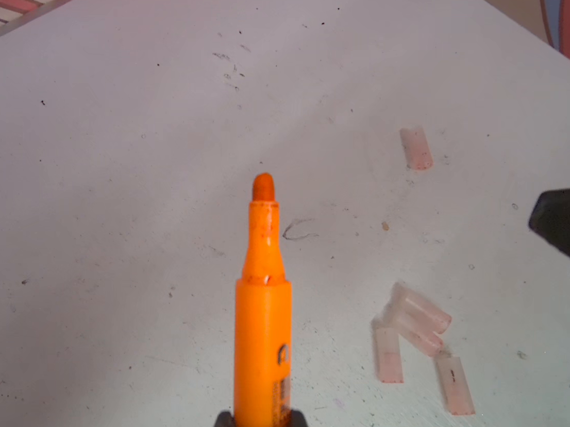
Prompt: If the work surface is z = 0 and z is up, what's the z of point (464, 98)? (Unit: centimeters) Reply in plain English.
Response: Its height is 0.0 centimetres.

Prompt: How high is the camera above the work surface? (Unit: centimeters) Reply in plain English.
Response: The camera is at 26.3 centimetres.

